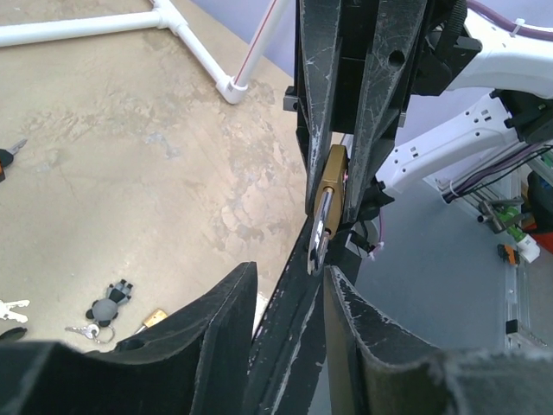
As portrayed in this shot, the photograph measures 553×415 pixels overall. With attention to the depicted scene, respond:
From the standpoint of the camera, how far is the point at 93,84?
0.60m

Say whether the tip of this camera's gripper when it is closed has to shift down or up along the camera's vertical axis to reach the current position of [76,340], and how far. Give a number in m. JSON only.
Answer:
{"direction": "down", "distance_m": 0.125}

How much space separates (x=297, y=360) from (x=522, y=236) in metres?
0.72

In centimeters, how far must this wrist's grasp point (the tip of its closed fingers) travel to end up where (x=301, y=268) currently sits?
46.7

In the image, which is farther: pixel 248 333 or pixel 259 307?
pixel 259 307

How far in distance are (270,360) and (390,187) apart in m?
0.30

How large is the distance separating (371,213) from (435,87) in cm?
29.5

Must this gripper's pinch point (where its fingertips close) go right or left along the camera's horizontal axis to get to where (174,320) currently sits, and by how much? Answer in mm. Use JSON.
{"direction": "left", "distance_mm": 30}

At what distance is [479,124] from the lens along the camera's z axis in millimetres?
475

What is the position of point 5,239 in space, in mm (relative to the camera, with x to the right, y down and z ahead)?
(-313, 37, 455)

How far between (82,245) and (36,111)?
0.677 ft

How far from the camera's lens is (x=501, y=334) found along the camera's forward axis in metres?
0.75

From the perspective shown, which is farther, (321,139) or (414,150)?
(414,150)

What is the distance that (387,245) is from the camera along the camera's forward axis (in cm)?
71.7

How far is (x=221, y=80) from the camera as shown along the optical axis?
687 mm

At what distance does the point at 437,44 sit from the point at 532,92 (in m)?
0.18

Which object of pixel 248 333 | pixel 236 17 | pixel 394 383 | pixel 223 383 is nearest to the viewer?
pixel 394 383

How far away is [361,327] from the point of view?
0.08 meters

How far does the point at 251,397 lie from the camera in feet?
1.59

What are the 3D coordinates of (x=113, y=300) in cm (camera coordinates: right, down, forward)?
(-19.5, 11.2, 46.3)

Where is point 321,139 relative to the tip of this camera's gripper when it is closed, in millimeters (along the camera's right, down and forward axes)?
(17, -59, 33)

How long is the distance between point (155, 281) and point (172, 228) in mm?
81

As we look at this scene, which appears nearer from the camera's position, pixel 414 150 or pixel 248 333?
pixel 248 333

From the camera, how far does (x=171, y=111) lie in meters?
0.64

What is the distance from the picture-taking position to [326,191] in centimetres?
16.2

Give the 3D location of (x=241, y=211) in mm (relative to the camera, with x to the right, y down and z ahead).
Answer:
(-55, 7, 613)

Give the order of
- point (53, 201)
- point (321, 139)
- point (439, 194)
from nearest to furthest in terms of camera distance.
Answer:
point (321, 139) → point (53, 201) → point (439, 194)
